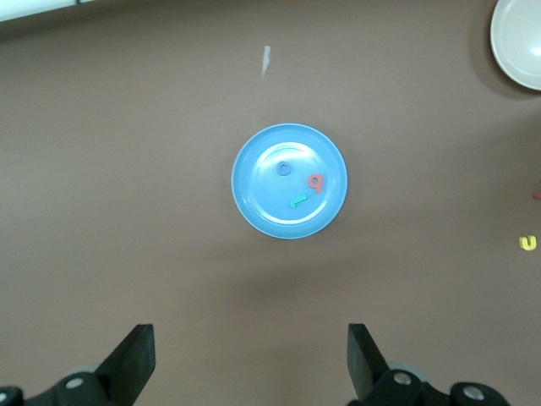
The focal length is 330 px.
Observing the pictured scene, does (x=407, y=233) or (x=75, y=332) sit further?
(x=75, y=332)

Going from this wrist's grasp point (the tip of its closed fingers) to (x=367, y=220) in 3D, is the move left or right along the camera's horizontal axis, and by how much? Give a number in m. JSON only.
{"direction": "right", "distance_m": 0.179}

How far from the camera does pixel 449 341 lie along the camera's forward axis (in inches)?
24.01

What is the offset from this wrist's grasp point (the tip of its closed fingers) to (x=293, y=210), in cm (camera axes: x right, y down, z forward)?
(4.7, -5.6, 42.2)

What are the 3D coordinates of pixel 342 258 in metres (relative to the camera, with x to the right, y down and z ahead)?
(0.127, 0.094, 0.599)

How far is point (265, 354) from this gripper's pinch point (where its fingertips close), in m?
0.516

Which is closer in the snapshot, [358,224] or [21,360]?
[358,224]

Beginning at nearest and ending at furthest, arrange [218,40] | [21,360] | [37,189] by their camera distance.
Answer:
[218,40], [37,189], [21,360]

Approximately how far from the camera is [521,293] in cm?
59.3

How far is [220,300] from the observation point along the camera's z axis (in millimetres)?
620

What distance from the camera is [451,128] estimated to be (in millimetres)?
562

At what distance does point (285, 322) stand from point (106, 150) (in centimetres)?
46.1

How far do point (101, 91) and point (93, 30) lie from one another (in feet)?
0.340

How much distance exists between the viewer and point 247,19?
0.556 metres

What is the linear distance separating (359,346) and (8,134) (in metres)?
0.728

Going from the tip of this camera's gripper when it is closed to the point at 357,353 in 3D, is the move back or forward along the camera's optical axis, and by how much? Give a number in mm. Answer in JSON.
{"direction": "back", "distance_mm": 31}

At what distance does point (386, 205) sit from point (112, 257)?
1.699ft

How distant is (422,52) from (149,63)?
0.471 m

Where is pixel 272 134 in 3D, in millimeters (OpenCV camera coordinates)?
(-1, -125, 566)

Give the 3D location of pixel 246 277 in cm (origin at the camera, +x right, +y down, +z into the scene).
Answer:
(-5.0, 13.1, 61.2)

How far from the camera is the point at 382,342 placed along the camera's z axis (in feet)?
2.020

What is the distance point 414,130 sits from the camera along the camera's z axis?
56.6cm

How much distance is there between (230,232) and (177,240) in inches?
4.00

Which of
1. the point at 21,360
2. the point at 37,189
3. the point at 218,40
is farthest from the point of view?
the point at 21,360

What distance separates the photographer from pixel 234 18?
55.7 cm

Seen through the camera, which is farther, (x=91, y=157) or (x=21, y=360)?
(x=21, y=360)

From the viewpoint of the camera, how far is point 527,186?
569mm
